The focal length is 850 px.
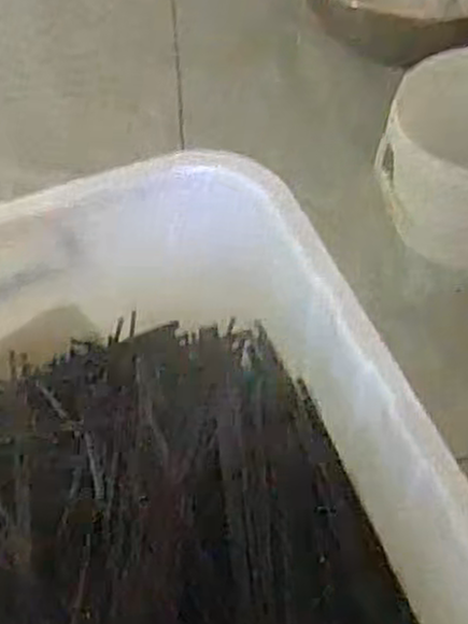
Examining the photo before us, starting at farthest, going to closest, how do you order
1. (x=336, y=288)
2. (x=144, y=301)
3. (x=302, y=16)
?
1. (x=302, y=16)
2. (x=144, y=301)
3. (x=336, y=288)

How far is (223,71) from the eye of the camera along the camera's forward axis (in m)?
1.466

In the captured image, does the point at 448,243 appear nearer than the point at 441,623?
No

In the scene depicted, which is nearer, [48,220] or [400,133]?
[48,220]

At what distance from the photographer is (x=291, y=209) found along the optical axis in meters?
0.693

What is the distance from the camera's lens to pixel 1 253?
0.710 meters

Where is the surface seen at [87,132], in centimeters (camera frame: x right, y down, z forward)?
(-23.3, -28.6, 134.6)

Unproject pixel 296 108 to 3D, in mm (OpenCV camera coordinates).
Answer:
(105, -344, 1424)

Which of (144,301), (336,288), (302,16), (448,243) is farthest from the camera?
(302,16)

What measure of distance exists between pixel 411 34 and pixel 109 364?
30.47 inches

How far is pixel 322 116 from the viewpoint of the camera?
1407 mm

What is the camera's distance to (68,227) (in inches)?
27.86

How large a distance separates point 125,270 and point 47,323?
0.108 m

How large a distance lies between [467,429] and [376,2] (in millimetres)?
685

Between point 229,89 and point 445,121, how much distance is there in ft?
1.734

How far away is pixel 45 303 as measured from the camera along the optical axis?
2.546ft

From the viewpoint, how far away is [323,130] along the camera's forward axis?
1408mm

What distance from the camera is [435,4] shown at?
127.6 centimetres

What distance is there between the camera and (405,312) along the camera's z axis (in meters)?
1.095

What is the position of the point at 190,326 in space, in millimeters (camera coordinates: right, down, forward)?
(-42, 14, 830)

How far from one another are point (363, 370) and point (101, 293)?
0.853 feet

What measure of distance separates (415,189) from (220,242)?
0.439 m

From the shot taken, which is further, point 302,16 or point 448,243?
point 302,16
